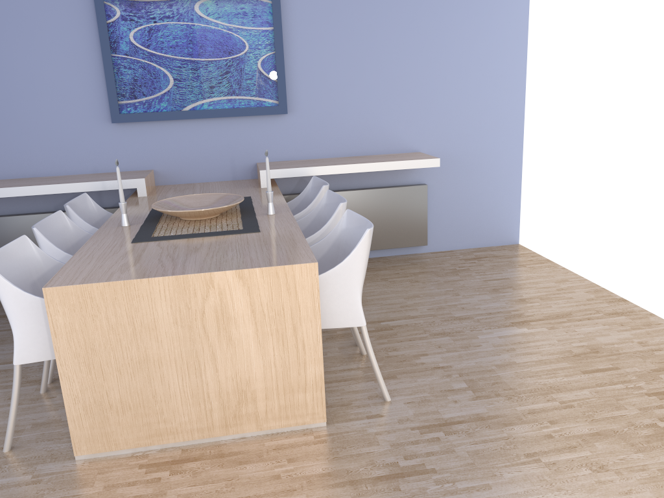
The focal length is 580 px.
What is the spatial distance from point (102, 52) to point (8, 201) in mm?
1280

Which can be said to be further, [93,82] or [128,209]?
[93,82]

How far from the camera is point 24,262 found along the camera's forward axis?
255 centimetres

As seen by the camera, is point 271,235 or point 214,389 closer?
point 214,389

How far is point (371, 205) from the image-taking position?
4550 millimetres

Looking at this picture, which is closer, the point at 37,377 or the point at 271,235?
the point at 271,235

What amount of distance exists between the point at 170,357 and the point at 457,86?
327cm

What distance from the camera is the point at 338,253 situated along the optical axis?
2.84 metres

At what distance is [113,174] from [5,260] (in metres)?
1.75

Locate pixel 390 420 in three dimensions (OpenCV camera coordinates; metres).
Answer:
(0.25, 0.72, 2.43)

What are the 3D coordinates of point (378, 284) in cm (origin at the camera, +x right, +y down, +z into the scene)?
(33, 26, 409)

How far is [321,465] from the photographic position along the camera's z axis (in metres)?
2.16

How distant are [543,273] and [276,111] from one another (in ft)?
7.48

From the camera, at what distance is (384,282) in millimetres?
4140

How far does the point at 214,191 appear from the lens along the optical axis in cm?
393

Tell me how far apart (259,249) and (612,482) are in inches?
62.0

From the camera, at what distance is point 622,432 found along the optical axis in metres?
2.27

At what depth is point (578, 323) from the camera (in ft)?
10.8

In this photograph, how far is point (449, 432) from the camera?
2322 mm

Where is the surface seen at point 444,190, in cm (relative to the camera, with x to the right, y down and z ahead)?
(92, -48, 471)

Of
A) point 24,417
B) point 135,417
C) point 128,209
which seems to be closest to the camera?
point 135,417

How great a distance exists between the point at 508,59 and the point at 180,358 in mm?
3577

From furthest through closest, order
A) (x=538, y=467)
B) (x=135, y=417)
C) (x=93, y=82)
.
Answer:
(x=93, y=82) → (x=135, y=417) → (x=538, y=467)
